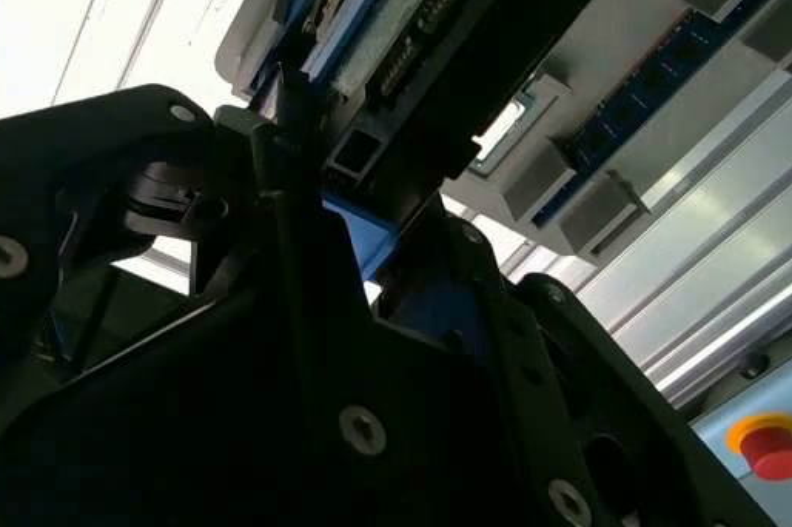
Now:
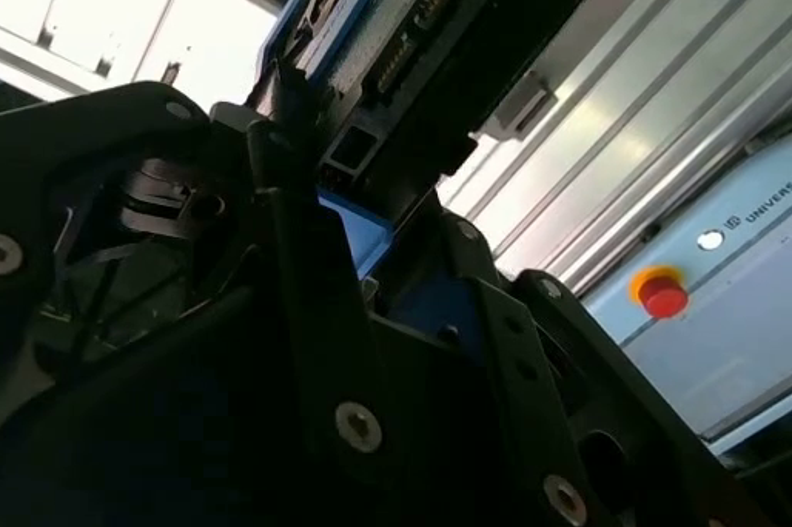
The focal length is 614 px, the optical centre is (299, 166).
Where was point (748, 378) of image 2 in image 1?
out of view
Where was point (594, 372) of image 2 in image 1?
on the gripper
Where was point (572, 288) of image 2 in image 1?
hidden
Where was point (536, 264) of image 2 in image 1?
hidden
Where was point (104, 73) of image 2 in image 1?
hidden
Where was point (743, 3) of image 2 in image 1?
out of view
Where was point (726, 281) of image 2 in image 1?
out of view
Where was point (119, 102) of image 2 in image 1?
on the gripper
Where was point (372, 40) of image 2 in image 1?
moved
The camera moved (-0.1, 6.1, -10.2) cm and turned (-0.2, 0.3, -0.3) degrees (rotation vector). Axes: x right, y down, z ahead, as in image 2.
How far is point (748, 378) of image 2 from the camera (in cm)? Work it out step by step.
Same point in image 1: out of view, so can't triangulate
Depth by eye ≈ 49.3 cm
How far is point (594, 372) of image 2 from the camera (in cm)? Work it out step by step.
Same point in image 1: it moves with the camera, so can't triangulate
Depth by eye ≈ 10.2 cm
